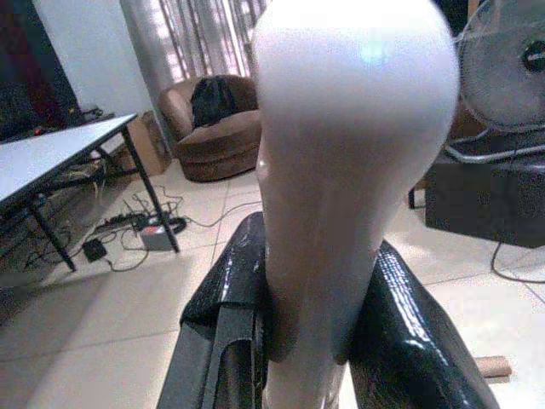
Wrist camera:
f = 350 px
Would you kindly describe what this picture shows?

A glossy white object with a rounded top is held up close between black gripper fingers, in a room with a brown armchair, a table, cables on the floor and a fan.

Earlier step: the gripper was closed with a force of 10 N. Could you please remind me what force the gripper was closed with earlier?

10 N

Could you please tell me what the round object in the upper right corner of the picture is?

An electric fan

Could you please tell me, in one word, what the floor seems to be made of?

Tile

The spot located at x=341, y=169 is how far from pixel x=496, y=268?

Just about 125.1 cm.

What is the distance between pixel x=324, y=394 and pixel x=318, y=165, measured point to point?

I get 5.5 cm.

